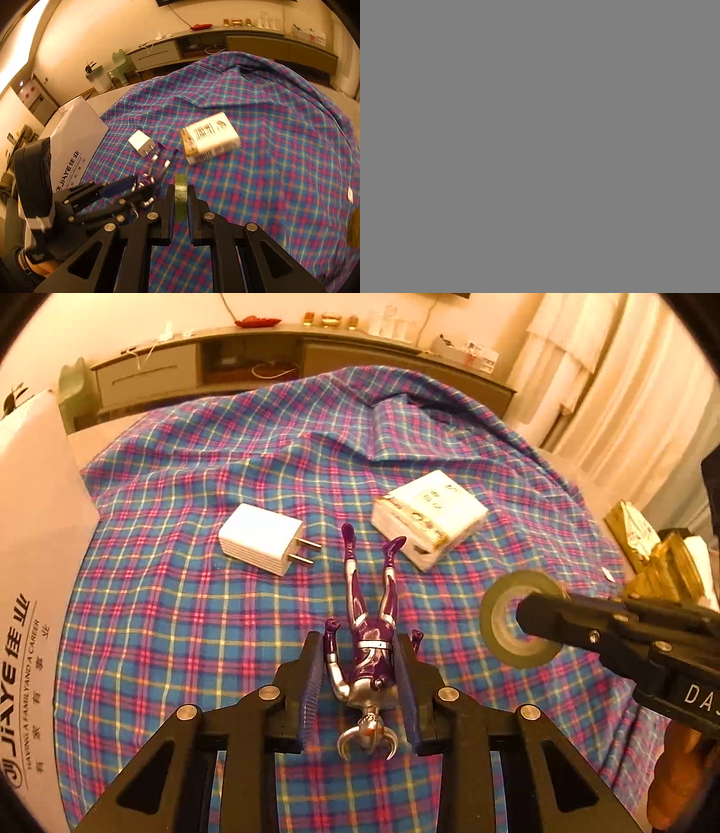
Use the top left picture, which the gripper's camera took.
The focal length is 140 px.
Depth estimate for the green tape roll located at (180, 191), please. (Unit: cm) Approx. 10.7cm
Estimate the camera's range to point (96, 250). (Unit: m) Approx. 0.049m
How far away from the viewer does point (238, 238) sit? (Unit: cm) Approx. 6.0cm
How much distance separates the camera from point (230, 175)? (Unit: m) Approx. 0.162m
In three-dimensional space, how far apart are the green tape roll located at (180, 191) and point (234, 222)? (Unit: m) Approx. 0.079m
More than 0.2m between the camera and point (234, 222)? No
